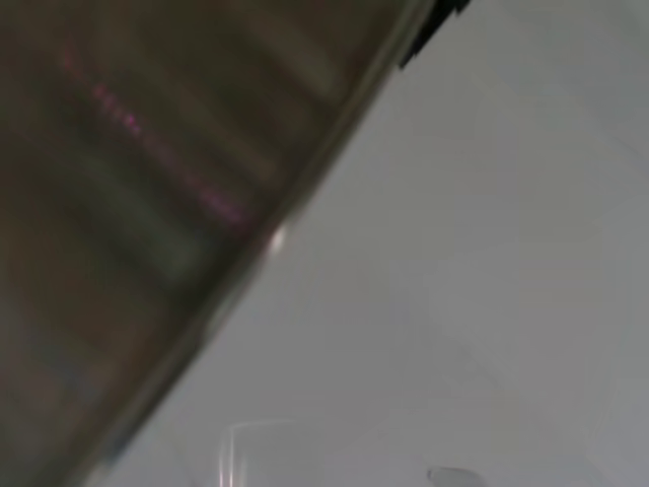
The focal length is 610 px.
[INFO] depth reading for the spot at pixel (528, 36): 39.6 cm
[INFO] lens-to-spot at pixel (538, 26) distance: 39.5 cm
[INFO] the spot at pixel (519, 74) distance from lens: 39.8 cm
